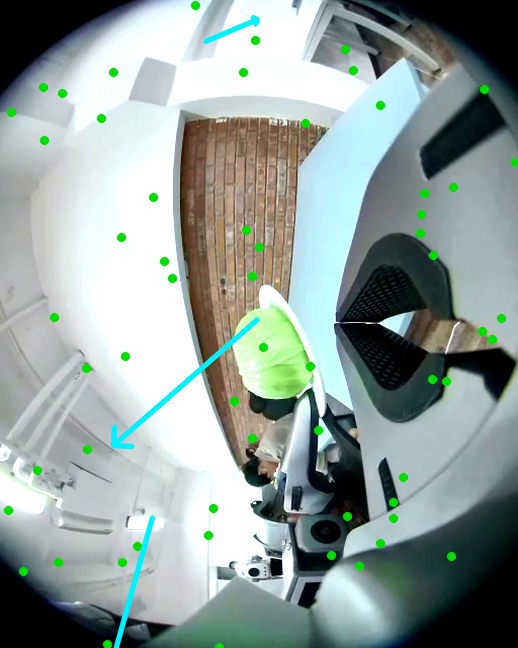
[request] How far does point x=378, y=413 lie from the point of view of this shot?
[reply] 51 millimetres, roughly.
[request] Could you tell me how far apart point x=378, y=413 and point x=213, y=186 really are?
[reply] roughly 1048 millimetres
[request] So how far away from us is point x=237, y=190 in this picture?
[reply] Roughly 689 millimetres from the viewpoint.
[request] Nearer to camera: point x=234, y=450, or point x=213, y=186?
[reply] Closer: point x=213, y=186
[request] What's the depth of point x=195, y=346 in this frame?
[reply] The camera is 1035 millimetres from point x=195, y=346.
